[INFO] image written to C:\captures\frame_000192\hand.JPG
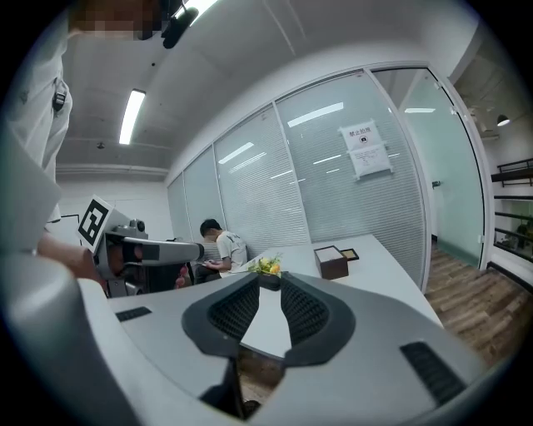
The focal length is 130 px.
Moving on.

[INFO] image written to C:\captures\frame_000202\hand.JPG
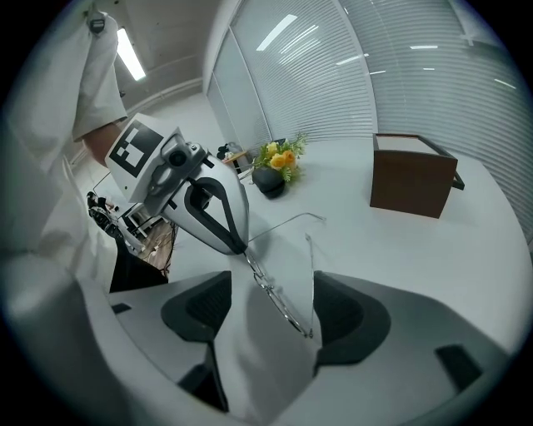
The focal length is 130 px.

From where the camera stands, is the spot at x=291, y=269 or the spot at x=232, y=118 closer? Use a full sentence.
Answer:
Of the spot at x=232, y=118 and the spot at x=291, y=269, the one nearer the lens is the spot at x=291, y=269.
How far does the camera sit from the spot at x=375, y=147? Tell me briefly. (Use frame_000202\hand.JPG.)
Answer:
The depth of the spot at x=375, y=147 is 153 mm.
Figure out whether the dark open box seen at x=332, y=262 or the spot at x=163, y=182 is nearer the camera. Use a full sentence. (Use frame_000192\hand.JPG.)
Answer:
Weighing the spot at x=163, y=182 against the dark open box seen at x=332, y=262 for camera distance, the nearer is the dark open box seen at x=332, y=262.
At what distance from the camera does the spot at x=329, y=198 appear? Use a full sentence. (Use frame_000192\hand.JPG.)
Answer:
The z-distance from the camera to the spot at x=329, y=198 is 1073 mm.
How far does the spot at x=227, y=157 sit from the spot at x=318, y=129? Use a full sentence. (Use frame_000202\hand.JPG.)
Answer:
A straight line from the spot at x=318, y=129 to the spot at x=227, y=157 would be 1465 mm long.
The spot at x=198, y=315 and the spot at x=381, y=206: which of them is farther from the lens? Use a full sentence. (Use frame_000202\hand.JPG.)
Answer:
Of the spot at x=198, y=315 and the spot at x=381, y=206, the one farther from the camera is the spot at x=381, y=206.
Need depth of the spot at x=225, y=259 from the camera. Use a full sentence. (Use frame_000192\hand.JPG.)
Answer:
Seen from the camera, the spot at x=225, y=259 lies at a depth of 1245 mm.
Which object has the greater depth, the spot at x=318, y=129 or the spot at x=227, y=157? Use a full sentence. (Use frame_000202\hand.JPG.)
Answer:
Checking the spot at x=318, y=129 against the spot at x=227, y=157, the farther from the camera turns out to be the spot at x=227, y=157.
